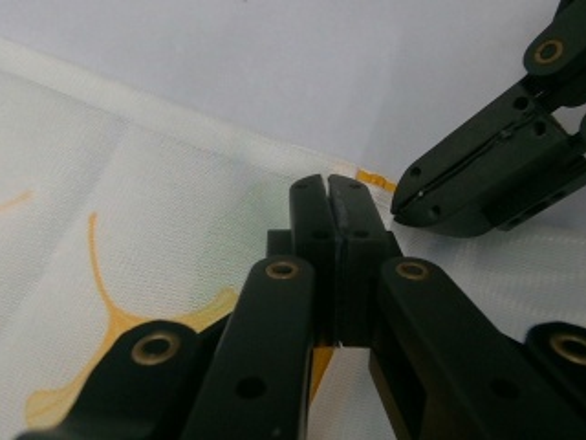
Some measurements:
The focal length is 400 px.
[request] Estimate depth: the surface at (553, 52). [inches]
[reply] 3.3 in.
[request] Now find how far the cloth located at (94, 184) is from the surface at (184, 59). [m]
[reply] 0.052 m.
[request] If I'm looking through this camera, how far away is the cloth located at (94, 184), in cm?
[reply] 11.7 cm.
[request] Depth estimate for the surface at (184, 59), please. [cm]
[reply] 13.5 cm.
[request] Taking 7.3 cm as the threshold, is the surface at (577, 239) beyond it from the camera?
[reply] Yes.
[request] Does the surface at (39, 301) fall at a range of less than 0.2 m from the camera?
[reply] Yes.
